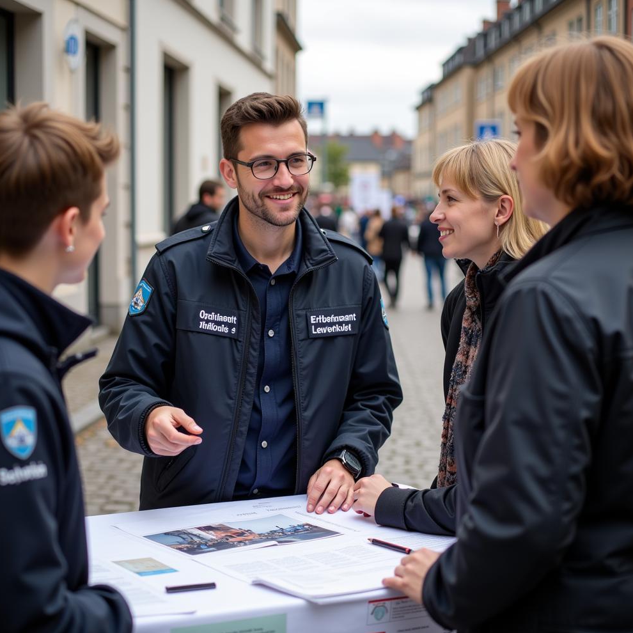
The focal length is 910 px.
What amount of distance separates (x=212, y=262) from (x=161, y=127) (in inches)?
447

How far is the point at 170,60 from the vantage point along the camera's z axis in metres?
14.7

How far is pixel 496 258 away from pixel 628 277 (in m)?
1.24

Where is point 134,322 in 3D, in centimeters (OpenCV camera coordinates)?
(-56, 2, 279)

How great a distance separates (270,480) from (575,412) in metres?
1.48

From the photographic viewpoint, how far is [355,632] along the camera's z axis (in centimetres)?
195

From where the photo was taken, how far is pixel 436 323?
15.4 metres

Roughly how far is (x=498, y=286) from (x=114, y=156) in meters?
1.28

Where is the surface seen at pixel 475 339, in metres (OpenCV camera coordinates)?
(0.48, 0.07, 2.73)

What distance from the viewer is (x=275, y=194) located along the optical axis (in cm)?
293

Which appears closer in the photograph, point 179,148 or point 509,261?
point 509,261

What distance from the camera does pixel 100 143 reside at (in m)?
1.65

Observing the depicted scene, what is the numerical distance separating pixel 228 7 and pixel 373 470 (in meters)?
17.6

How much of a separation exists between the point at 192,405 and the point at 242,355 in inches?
8.5

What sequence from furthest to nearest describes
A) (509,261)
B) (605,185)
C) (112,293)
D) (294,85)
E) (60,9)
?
(294,85), (112,293), (60,9), (509,261), (605,185)

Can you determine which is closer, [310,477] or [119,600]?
[119,600]

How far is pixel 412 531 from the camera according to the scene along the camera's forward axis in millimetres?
2411

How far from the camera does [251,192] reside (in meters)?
2.94

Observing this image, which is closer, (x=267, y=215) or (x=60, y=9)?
(x=267, y=215)

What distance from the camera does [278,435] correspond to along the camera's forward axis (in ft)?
9.28

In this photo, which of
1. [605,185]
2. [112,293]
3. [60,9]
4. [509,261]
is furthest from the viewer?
[112,293]

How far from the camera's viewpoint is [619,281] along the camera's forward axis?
5.14 ft

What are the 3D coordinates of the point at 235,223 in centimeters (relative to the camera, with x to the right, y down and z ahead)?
(-27, -31, 303)
